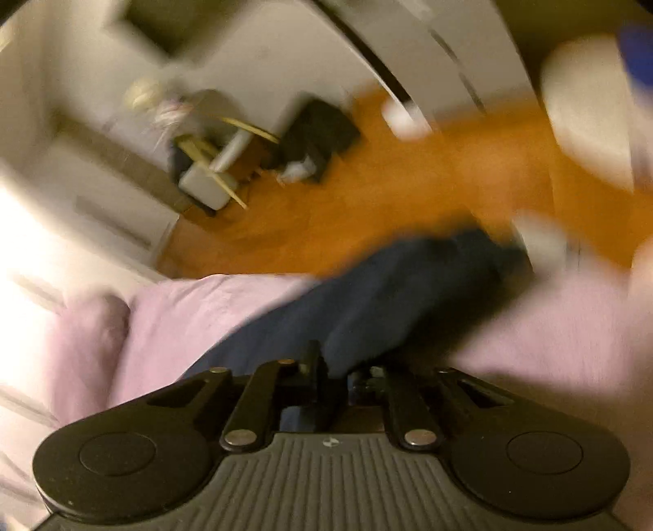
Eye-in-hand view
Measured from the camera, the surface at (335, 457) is 2.0 in away.
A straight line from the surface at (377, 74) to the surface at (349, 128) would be 16.0 in long.
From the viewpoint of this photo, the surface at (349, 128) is 54.3 in away.
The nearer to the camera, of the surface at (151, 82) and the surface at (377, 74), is the surface at (377, 74).
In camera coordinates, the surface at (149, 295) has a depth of 27.1 in.
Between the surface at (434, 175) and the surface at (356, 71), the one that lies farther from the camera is the surface at (356, 71).
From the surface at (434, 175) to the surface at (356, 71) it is 27.8 in.
